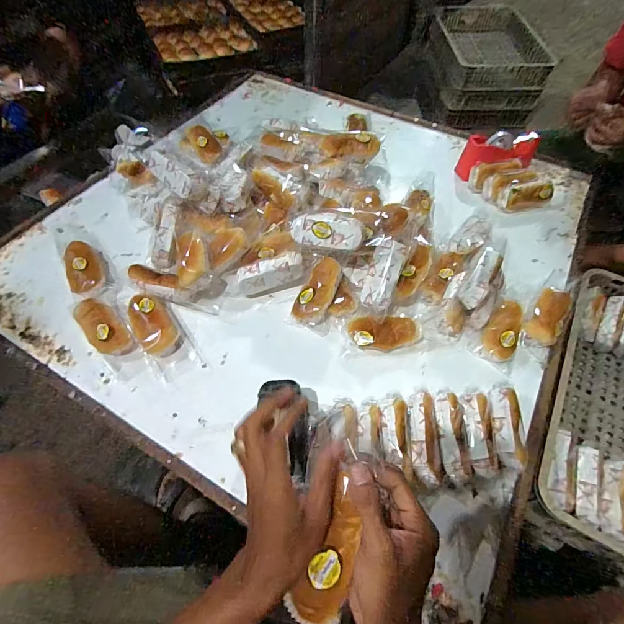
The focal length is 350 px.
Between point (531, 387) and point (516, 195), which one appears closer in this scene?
point (531, 387)

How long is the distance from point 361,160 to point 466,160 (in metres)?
0.315

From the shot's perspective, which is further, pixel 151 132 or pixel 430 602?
pixel 151 132

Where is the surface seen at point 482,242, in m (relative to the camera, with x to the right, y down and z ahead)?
(0.361, -0.146, 0.749)

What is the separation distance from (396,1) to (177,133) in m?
1.212

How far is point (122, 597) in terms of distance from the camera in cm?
40.9

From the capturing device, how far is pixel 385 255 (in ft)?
2.232

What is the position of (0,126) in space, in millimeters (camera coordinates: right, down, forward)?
(-972, -580, 1108)

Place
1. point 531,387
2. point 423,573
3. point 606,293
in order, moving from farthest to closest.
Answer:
point 606,293, point 531,387, point 423,573

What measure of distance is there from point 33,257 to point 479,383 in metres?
0.982

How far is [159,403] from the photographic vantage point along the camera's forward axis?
64.5 cm

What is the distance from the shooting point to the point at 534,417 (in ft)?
2.089

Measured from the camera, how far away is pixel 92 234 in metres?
0.849

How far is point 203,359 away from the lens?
0.695m

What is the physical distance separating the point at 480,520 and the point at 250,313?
1.789 feet

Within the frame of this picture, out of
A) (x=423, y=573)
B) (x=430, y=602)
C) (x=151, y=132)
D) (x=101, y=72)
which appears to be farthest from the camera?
(x=151, y=132)

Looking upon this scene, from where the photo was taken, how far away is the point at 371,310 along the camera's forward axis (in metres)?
0.682

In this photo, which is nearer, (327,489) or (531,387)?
(327,489)

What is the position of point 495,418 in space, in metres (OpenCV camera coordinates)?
(0.301, 0.174, 0.581)

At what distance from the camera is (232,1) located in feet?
5.294

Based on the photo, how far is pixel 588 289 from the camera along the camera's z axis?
0.817 m

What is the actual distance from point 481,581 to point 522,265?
63.1 centimetres

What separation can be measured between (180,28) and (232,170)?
4.096ft
